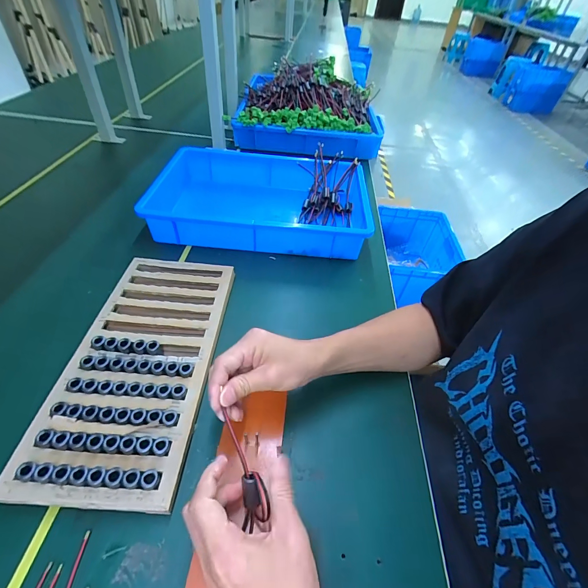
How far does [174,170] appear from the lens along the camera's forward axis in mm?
718

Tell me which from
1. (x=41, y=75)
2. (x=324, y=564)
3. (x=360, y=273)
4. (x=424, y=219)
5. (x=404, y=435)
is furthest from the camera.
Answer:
(x=41, y=75)

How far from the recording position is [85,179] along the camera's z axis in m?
0.79

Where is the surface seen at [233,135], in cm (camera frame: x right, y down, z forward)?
(-16.8, -44.4, 88.4)

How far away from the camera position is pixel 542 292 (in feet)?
0.89

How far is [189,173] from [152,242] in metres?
0.22

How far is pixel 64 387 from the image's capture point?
1.254 feet

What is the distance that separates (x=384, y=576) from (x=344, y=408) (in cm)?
17.0

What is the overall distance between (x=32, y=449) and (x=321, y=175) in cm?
70.2

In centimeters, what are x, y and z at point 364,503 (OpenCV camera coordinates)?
(7.8, 23.2, 35.2)

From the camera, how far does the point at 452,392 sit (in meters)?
0.35

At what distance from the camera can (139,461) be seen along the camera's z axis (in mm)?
340

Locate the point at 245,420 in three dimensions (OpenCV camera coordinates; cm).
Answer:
(-5.9, 15.3, 38.2)

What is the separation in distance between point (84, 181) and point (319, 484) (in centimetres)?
86.1

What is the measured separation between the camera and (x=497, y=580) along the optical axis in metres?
0.26

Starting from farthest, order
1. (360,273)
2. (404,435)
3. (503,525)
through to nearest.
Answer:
(360,273) > (404,435) > (503,525)

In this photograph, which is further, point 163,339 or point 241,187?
point 241,187

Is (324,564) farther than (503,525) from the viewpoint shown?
Yes

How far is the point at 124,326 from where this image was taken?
453mm

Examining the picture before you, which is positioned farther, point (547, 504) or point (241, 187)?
point (241, 187)

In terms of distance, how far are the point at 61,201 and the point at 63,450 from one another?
26.55 inches

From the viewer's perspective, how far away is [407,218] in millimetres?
1318

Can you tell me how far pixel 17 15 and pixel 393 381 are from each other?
2.60 metres
